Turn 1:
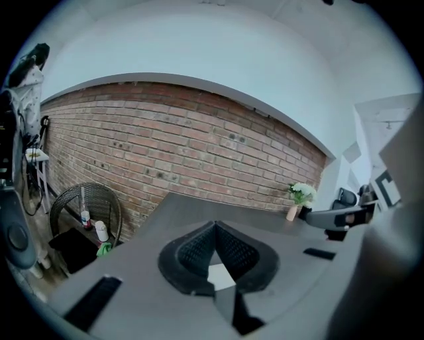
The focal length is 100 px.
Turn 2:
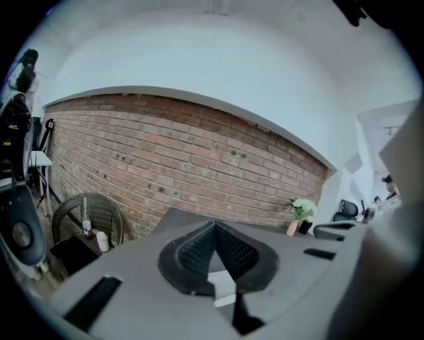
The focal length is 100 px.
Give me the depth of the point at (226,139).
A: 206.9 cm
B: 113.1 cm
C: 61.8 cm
C
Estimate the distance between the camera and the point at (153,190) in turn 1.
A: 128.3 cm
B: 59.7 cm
B
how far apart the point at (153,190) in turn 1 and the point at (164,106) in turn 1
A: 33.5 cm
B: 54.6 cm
B
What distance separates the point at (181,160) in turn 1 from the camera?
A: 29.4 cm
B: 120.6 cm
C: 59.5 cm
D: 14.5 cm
C
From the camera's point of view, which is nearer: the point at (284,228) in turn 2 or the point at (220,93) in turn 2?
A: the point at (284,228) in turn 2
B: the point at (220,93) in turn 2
B
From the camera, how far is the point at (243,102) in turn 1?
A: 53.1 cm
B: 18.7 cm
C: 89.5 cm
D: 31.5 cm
A
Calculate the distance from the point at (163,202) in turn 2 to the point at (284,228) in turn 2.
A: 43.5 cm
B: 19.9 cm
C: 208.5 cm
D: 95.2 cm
D
